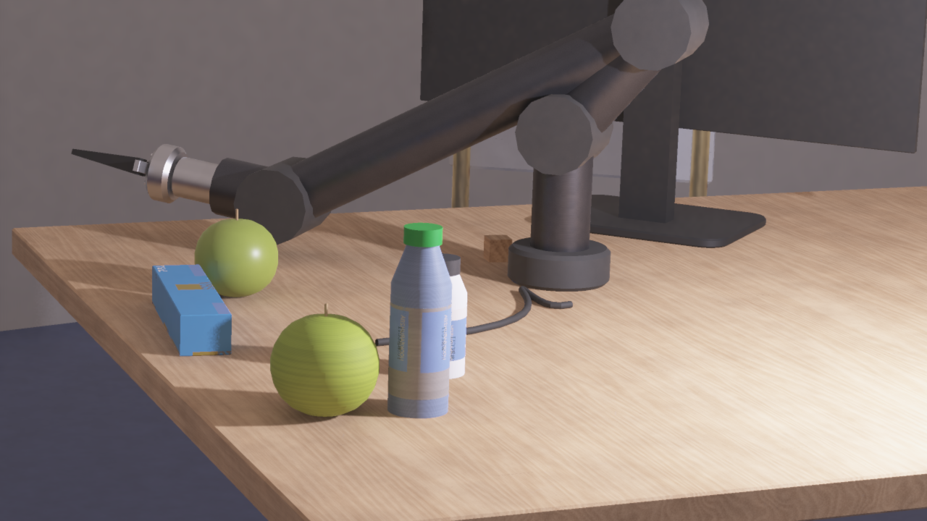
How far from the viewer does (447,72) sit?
2.66 metres

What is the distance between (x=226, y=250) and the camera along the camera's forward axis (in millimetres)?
2155

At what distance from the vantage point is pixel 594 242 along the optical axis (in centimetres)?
232.1

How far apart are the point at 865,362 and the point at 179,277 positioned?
24.02 inches

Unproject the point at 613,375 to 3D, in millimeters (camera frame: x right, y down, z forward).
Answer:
(125, 96, 1966)

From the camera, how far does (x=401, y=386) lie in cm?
182.2

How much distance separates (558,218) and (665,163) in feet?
1.01

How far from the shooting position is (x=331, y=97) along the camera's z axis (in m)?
5.65

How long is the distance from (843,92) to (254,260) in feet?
2.25

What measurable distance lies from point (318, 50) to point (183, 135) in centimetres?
40.2

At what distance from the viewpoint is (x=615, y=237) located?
2515mm

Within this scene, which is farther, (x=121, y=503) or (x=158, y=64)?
(x=158, y=64)

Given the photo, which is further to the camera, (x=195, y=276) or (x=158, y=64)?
(x=158, y=64)

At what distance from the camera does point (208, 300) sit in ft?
6.64

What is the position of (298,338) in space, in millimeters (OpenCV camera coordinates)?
(-125, 59, 1790)

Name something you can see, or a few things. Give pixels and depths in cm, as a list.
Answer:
- box (191, 310): 198.8 cm

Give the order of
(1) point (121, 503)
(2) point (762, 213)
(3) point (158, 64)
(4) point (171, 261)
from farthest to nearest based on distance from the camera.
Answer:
(3) point (158, 64)
(1) point (121, 503)
(2) point (762, 213)
(4) point (171, 261)

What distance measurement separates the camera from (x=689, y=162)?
12.144 ft
